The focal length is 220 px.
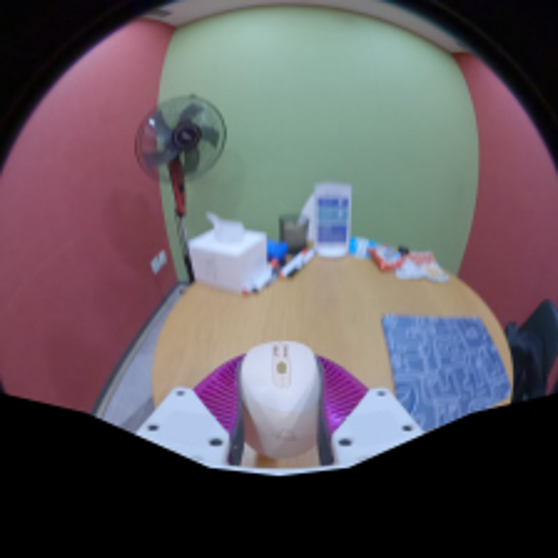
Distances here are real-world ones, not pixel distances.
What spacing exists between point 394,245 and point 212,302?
1.390 m

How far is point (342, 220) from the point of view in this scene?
57.0 centimetres

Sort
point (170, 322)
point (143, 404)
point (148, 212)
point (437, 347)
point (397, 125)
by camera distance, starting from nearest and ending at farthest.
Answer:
point (437, 347)
point (170, 322)
point (143, 404)
point (397, 125)
point (148, 212)

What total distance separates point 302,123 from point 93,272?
1416 millimetres

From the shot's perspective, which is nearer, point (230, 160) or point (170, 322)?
point (170, 322)

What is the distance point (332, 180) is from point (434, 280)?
0.943 m

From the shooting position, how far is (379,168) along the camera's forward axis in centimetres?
112.8

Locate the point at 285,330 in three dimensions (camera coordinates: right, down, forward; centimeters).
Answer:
(1.0, 8.9, 36.8)

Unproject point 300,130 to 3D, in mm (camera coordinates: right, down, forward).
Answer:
(122, -865, 1062)

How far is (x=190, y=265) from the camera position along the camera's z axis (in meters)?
1.197

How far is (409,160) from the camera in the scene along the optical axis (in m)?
1.058

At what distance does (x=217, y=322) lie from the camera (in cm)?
38.2

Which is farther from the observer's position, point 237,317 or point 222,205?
point 222,205

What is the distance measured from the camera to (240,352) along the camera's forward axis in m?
0.323

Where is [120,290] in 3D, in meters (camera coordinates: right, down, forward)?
(-0.936, 0.070, 1.033)

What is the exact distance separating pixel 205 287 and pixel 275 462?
1.282 feet

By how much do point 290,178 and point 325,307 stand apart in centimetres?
105.1

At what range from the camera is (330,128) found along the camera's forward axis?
3.392 feet

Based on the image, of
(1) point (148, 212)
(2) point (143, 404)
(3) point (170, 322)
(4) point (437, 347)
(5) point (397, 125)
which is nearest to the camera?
(4) point (437, 347)

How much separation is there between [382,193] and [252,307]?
4.012ft

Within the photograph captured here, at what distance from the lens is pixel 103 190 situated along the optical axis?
0.774 metres

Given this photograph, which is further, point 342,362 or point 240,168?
point 240,168

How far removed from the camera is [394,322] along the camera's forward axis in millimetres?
369
